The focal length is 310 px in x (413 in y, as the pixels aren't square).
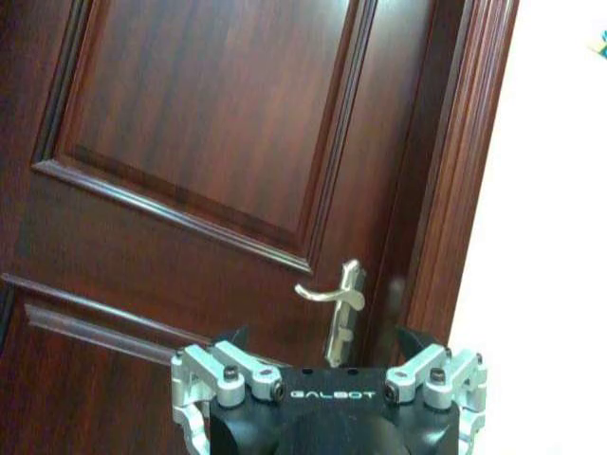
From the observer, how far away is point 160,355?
19.29 inches

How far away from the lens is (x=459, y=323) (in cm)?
48.5

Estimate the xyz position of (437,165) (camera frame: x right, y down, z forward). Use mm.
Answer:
(202, -73, 477)

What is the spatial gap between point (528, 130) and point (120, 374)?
28.49 inches

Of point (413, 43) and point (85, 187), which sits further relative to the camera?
point (413, 43)

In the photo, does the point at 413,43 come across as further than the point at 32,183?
Yes

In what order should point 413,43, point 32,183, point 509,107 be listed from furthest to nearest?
point 413,43, point 509,107, point 32,183

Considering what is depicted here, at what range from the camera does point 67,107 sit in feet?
1.532

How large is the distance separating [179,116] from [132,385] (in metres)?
0.331

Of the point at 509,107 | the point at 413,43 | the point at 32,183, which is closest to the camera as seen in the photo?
the point at 32,183

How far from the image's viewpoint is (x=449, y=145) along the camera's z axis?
0.471 meters

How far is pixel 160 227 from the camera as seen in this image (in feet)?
1.609

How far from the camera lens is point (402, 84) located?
0.573 meters

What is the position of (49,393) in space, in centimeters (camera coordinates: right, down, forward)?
(-39.0, 18.9, 46.4)

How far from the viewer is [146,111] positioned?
491mm

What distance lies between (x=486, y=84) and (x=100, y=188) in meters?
0.608

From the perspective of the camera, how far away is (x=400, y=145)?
22.53 inches

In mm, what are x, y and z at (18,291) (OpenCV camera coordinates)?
(-428, 71, 454)

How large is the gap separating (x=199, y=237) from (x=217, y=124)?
5.63 inches

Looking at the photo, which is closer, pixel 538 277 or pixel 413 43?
pixel 538 277

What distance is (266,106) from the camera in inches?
20.79

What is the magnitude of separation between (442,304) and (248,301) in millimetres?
306

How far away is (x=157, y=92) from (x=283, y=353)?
0.381 m
